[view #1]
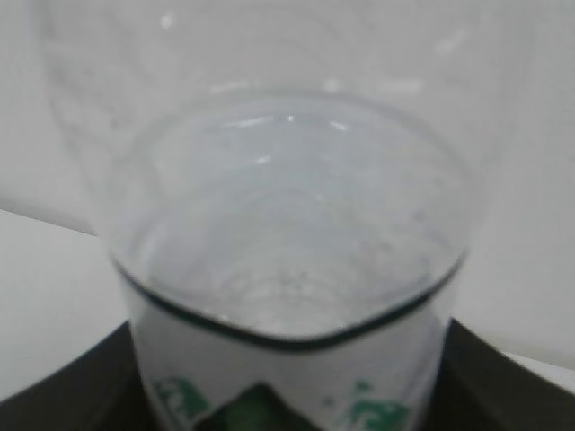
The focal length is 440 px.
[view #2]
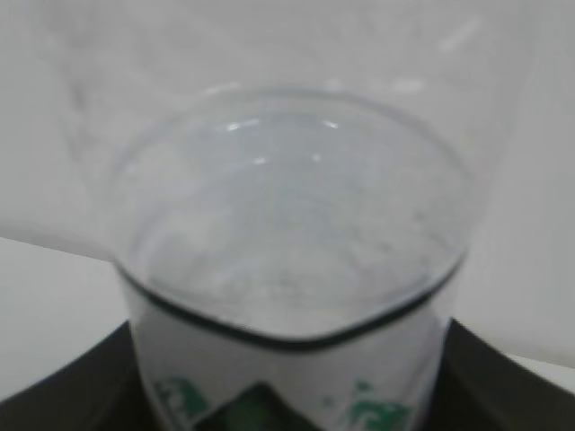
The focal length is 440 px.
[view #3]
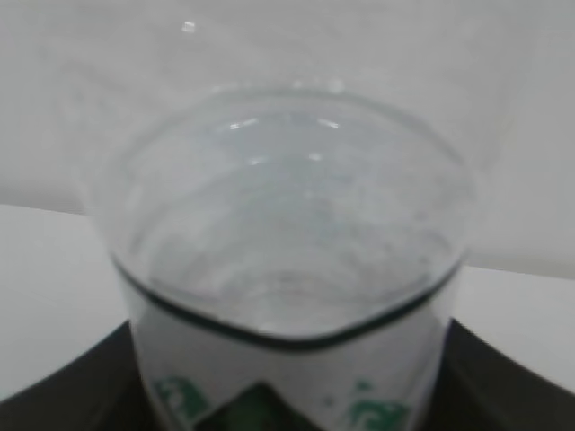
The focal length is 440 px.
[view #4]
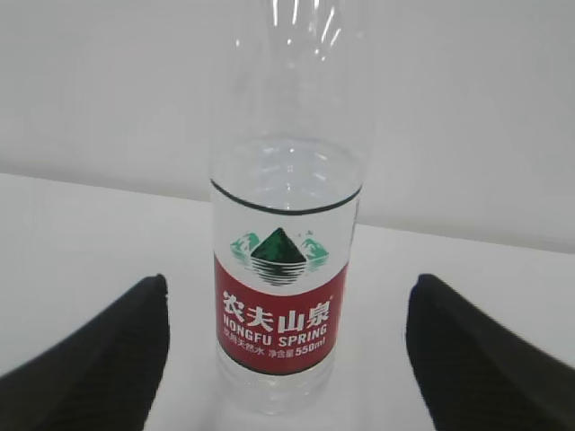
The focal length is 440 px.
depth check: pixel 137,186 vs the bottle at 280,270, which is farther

pixel 137,186

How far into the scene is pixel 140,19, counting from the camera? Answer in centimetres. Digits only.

32.9

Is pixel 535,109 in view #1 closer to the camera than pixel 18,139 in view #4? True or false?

true

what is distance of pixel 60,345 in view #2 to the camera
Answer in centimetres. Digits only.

28.2

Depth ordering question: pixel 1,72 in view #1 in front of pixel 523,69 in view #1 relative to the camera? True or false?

false

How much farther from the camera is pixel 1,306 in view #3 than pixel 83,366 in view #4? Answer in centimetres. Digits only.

12.1

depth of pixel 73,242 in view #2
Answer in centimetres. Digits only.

38.4

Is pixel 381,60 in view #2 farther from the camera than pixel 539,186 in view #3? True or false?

true

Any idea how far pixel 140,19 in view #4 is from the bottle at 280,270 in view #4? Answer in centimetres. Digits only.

25.0

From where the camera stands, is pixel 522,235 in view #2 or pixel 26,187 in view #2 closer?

pixel 522,235 in view #2

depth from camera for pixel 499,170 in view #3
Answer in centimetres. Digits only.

24.7

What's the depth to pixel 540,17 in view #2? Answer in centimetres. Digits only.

25.4

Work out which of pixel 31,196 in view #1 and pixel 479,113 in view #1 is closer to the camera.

pixel 479,113 in view #1

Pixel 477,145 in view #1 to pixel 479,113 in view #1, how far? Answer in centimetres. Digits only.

2.3

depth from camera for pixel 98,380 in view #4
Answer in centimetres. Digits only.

7.9

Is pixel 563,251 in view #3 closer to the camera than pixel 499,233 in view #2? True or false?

true

